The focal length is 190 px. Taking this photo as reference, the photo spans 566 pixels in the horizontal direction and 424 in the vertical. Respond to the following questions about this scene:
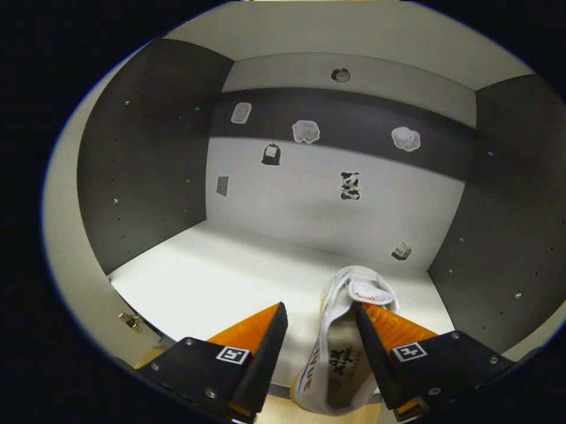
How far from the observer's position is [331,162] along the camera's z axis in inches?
11.44

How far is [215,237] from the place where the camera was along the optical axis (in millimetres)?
365

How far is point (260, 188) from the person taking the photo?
35.1 cm

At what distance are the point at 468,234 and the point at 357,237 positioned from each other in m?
0.198

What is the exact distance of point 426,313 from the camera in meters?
0.174

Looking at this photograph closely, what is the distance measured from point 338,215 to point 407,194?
0.127 m

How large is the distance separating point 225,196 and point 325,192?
208 millimetres

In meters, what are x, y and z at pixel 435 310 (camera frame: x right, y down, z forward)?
(0.221, 0.172, 0.176)

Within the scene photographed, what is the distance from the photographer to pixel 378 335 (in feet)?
0.255

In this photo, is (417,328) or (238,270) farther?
(238,270)

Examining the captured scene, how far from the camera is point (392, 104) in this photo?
219mm

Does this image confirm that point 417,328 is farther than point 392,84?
No

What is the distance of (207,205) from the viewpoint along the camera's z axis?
0.415 m

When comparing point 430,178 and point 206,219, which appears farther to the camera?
point 206,219

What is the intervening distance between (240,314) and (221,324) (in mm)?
28

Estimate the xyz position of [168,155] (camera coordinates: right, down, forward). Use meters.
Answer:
(-0.205, -0.109, 0.271)

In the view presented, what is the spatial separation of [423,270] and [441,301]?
0.100 meters

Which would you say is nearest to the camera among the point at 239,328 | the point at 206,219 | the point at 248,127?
the point at 239,328

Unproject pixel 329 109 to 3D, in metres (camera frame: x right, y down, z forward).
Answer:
(0.067, -0.191, 0.261)

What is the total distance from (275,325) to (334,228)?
244 millimetres

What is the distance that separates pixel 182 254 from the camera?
0.948 feet

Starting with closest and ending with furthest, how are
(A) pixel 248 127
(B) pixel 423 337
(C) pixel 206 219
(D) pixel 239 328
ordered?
1. (B) pixel 423 337
2. (D) pixel 239 328
3. (A) pixel 248 127
4. (C) pixel 206 219

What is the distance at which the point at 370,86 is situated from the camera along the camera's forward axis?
22.0cm
